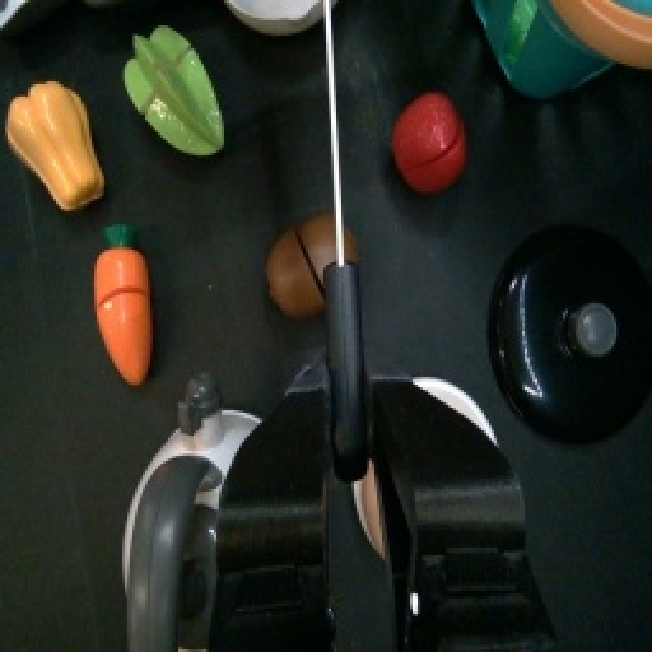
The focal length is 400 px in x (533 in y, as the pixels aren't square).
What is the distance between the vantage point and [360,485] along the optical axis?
28.1 centimetres

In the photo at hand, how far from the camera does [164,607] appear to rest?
171mm

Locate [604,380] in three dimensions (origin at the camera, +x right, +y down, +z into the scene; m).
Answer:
(0.200, 0.025, 0.285)

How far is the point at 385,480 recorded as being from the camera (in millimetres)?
110

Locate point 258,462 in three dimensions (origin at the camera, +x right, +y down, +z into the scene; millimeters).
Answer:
(-14, 19, 80)

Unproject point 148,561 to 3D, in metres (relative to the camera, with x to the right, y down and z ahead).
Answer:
(-0.078, 0.075, 0.175)

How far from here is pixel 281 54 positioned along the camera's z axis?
12.86 inches

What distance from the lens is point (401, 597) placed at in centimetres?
10.1

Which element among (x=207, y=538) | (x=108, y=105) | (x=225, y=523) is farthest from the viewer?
(x=108, y=105)

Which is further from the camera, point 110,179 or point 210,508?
point 110,179

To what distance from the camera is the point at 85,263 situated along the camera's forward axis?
1.056 feet

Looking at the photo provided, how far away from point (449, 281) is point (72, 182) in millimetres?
296

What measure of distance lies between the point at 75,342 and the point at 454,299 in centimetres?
30.1

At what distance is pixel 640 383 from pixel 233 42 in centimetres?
37.1

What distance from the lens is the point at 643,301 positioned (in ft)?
0.961

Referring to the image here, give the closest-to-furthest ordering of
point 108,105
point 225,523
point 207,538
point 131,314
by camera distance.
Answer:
1. point 225,523
2. point 207,538
3. point 131,314
4. point 108,105

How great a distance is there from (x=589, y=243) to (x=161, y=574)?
0.328 meters

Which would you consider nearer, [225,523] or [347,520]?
[225,523]

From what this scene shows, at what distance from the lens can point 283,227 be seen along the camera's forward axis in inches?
12.53

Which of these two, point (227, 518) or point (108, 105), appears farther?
point (108, 105)

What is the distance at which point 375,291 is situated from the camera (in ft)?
1.021

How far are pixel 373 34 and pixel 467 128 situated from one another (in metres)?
0.096

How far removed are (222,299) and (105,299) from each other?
3.26 inches
